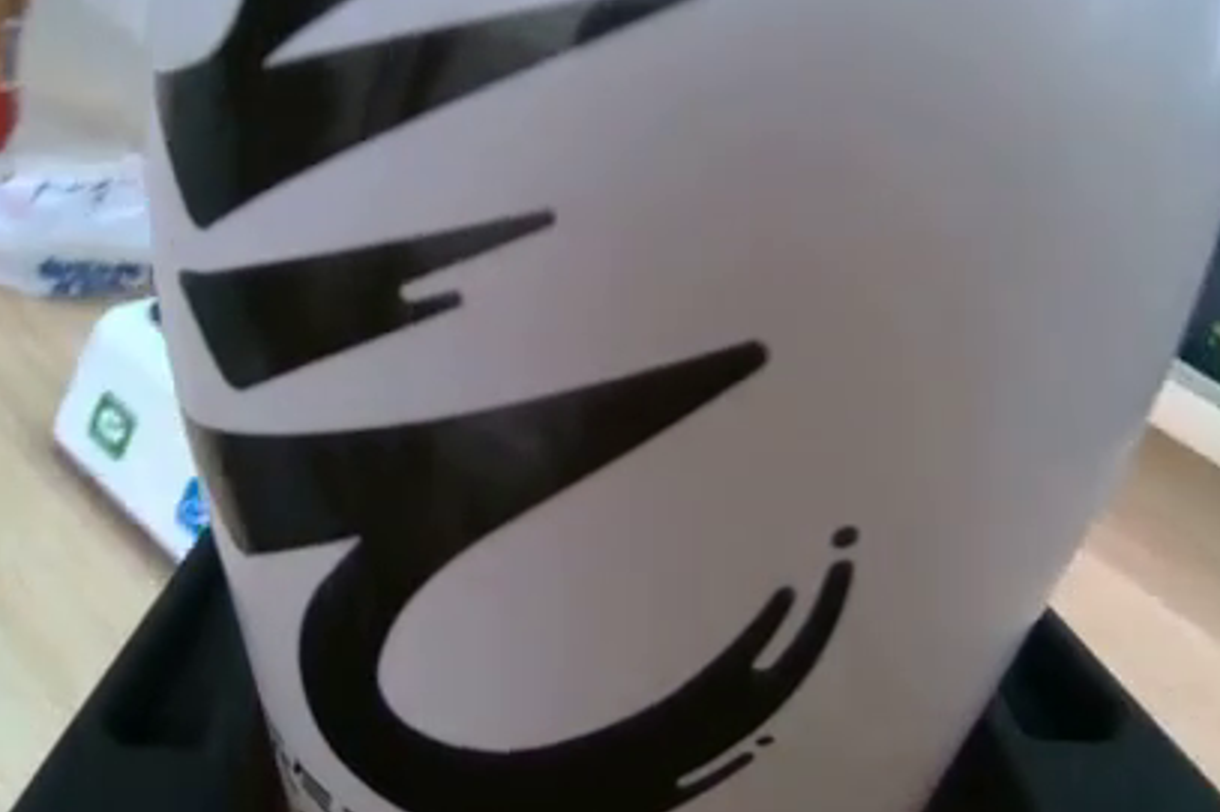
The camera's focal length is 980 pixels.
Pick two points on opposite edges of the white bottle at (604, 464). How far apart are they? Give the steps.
Actual size ~ 6.2 cm
Opposite edges: (199, 464), (1116, 464)
Size in the image = 1116 - 199 = 917 px
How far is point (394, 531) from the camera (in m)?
0.06
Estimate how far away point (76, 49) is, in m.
0.57
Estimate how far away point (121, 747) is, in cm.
7.9
